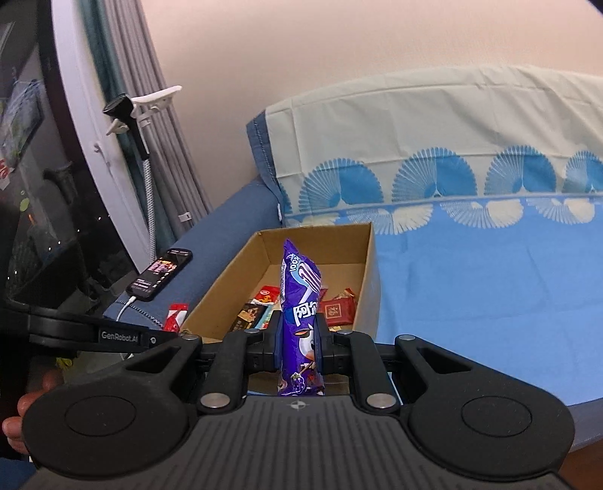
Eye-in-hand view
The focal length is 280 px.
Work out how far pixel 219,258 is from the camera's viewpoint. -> Around 24.8 inches.
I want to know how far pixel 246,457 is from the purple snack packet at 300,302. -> About 3.4 inches, straight-line.
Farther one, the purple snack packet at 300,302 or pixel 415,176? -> The more distant is pixel 415,176.
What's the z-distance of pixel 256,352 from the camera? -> Around 3.6 inches.
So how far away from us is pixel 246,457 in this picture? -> 1.6 inches, roughly.
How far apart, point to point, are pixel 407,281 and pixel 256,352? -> It comes to 22.0 inches.
